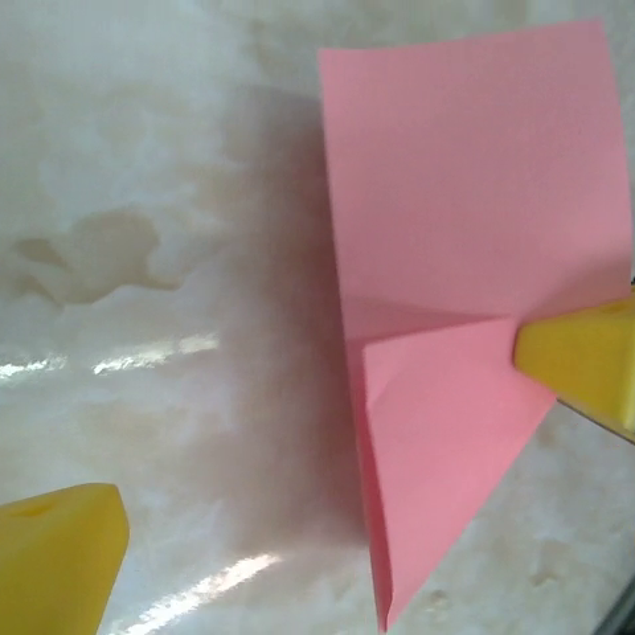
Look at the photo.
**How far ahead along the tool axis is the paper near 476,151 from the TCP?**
Roughly 9.4 cm.

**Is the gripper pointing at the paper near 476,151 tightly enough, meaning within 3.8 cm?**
no

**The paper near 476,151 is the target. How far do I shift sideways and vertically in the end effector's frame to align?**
2.8 cm to the right, 4.9 cm up.

